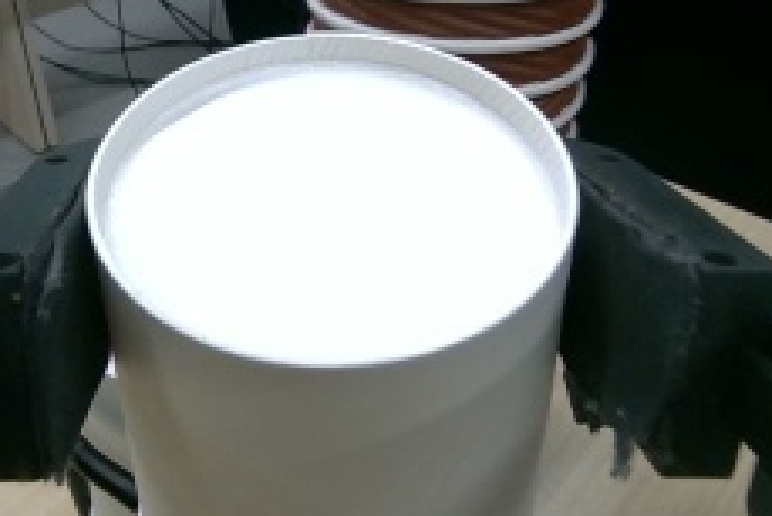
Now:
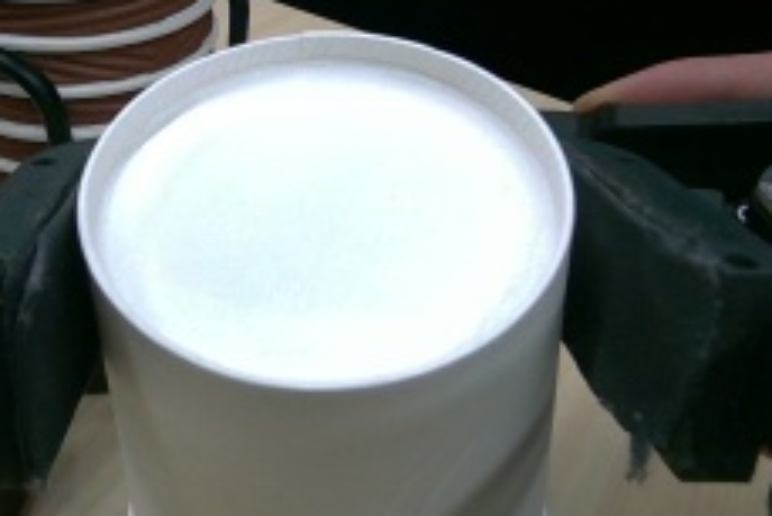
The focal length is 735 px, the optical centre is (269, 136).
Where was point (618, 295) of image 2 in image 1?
on the gripper
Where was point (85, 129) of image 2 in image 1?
hidden
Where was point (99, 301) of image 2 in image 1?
on the gripper
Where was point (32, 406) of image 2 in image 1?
on the gripper
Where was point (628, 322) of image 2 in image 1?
on the gripper
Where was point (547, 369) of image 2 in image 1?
on the gripper
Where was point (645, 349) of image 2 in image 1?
on the gripper
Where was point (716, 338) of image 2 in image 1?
on the gripper
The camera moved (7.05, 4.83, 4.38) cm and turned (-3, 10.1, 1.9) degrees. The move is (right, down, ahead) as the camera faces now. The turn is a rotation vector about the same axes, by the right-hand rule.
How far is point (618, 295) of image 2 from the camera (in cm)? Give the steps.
In image 1: it moves with the camera, so can't triangulate
Depth ≈ 8.0 cm
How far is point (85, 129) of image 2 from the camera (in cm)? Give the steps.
In image 1: hidden, so can't triangulate
Depth ≈ 20.3 cm
